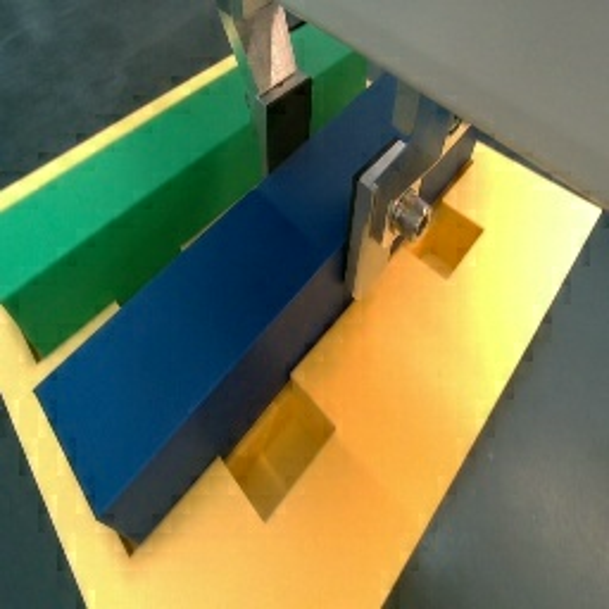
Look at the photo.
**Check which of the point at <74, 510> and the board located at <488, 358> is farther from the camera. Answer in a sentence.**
Of the point at <74, 510> and the board located at <488, 358>, the one with the larger depth is the board located at <488, 358>.

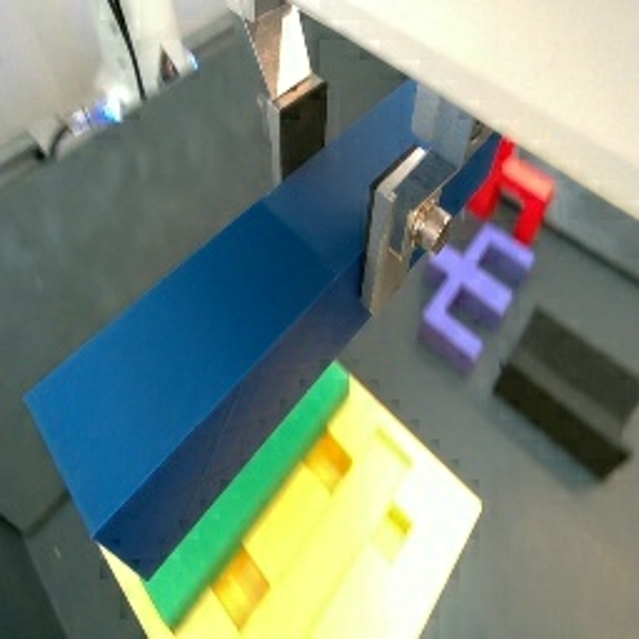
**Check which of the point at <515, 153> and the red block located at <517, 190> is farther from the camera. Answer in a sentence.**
Of the point at <515, 153> and the red block located at <517, 190>, the one with the larger depth is the point at <515, 153>.

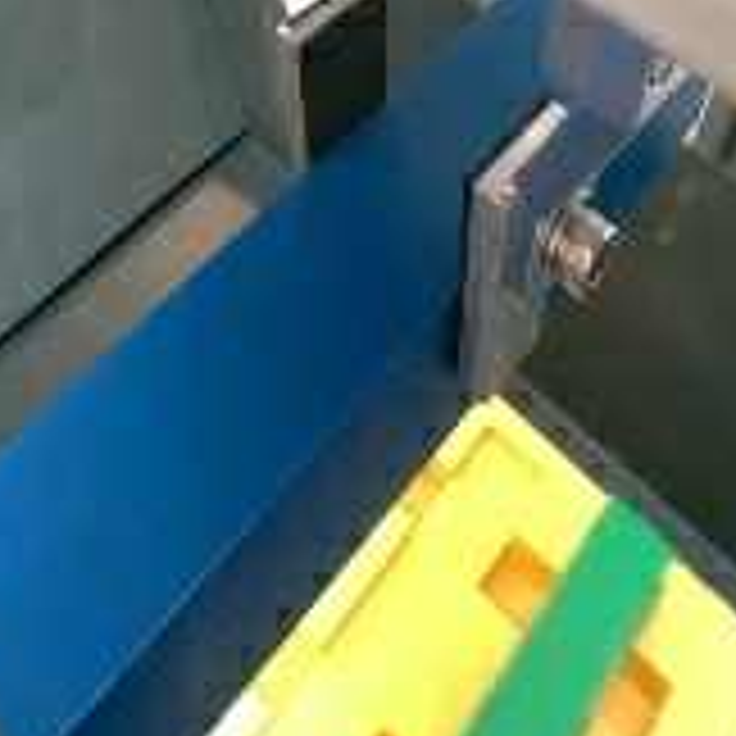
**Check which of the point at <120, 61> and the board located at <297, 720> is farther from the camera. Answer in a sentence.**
Of the point at <120, 61> and the board located at <297, 720>, the one with the larger depth is the point at <120, 61>.

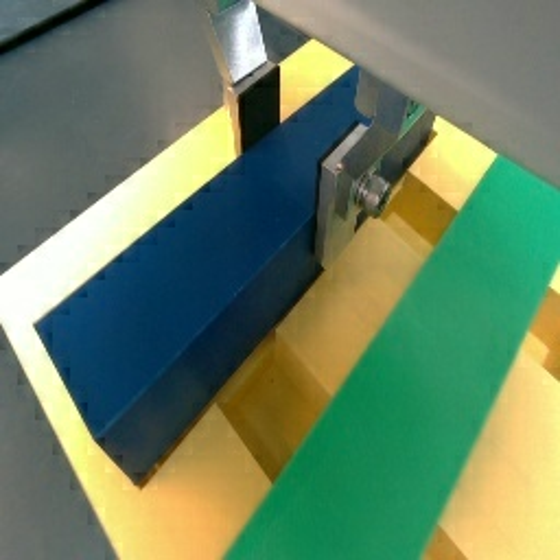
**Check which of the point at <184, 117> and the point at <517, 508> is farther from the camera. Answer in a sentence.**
Of the point at <184, 117> and the point at <517, 508>, the one with the larger depth is the point at <184, 117>.

